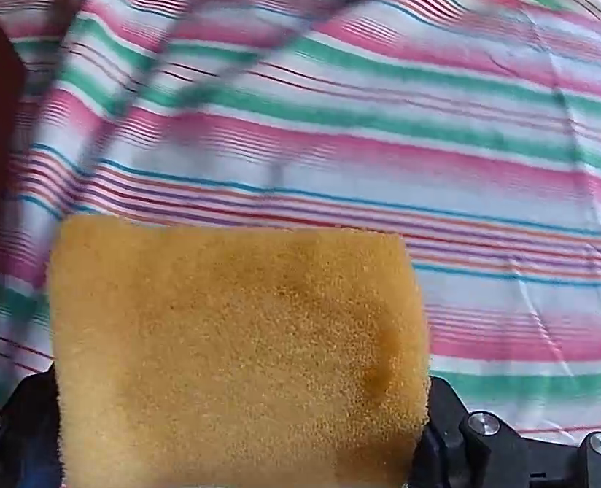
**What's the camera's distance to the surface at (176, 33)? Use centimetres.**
Roughly 27.2cm.

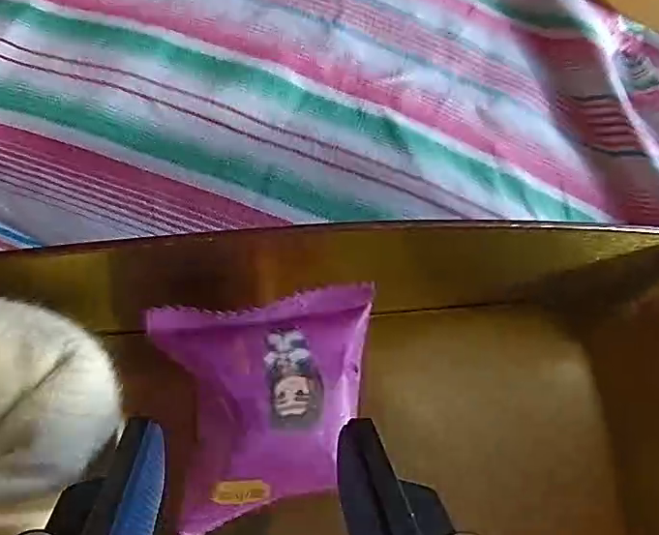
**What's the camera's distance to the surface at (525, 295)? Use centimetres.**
Roughly 20.2cm.

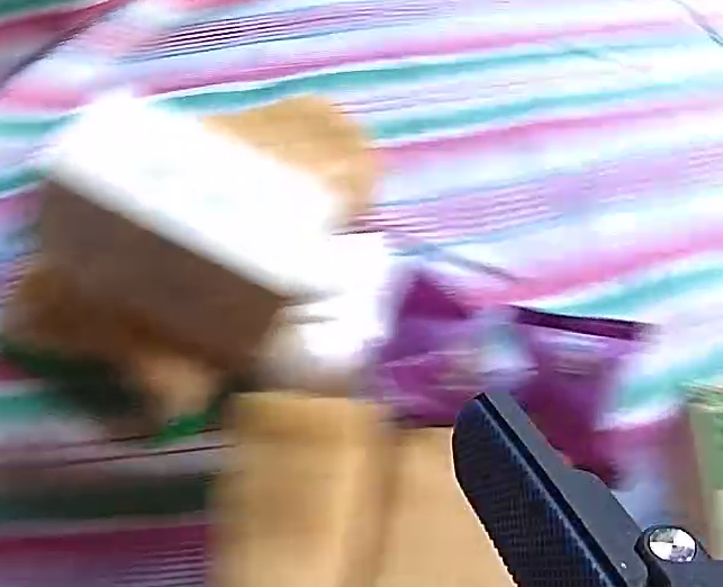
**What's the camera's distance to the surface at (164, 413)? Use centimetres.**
Roughly 25.4cm.

